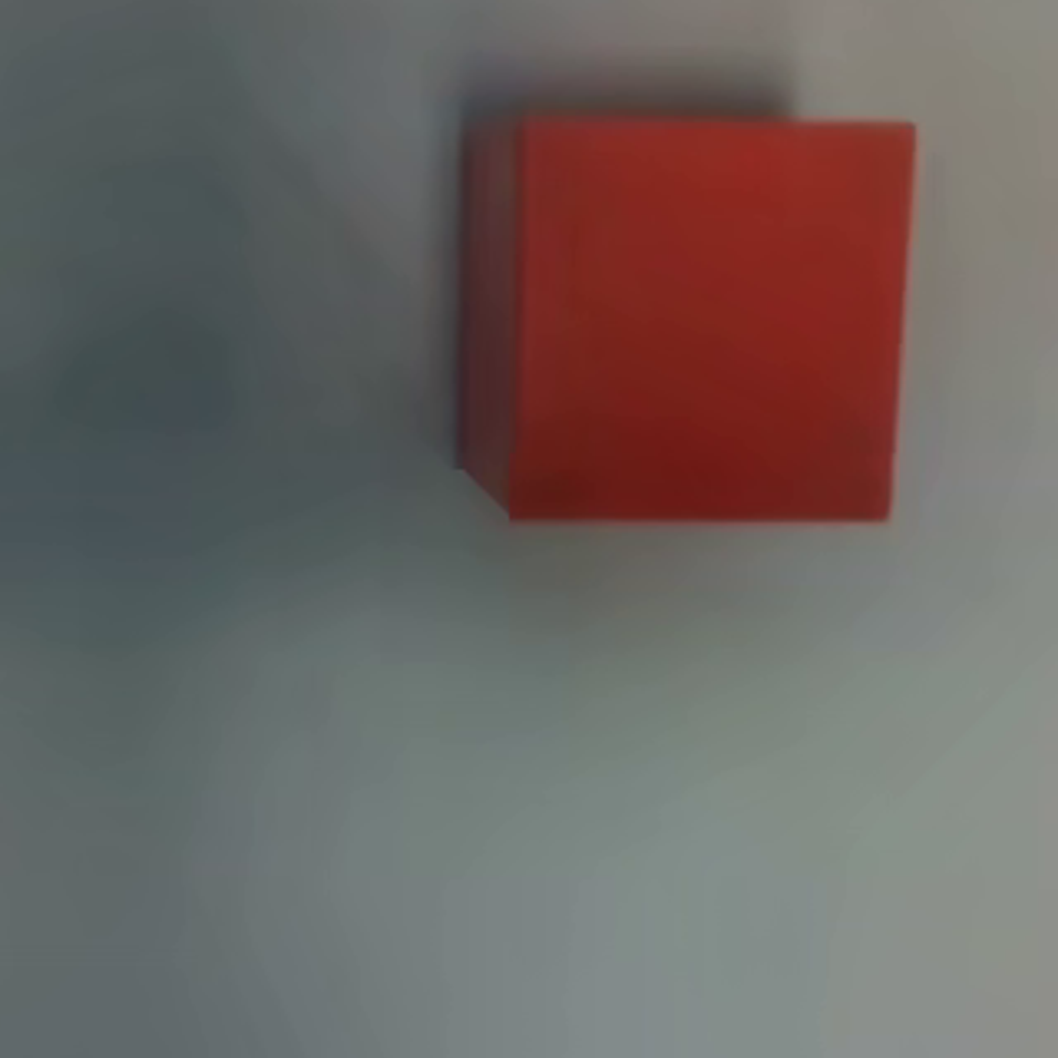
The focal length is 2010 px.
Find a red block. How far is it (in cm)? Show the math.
Pixel: (679, 282)
Edges: (681, 518), (691, 121)
Apparent size = √((691 - 681)² + (518 - 121)²) = 397 px
True size ≈ 3.9 cm
Depth = focal length × true size / apparent size = 2010 × 3.9 / 397 = 19.7 cm
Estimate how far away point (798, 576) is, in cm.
24.8
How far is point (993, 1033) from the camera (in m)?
0.26
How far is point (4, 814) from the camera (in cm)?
24.6
